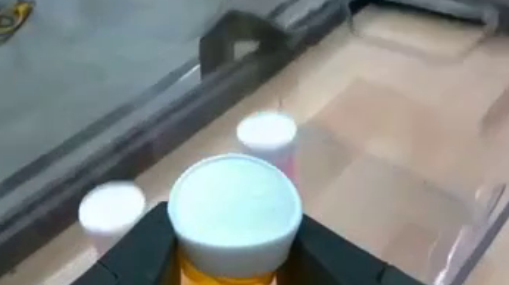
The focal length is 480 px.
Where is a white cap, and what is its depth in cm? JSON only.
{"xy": [234, 203], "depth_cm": 8.8}
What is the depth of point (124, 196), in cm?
18.9
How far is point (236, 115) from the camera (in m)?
0.331
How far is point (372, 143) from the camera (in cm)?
29.1
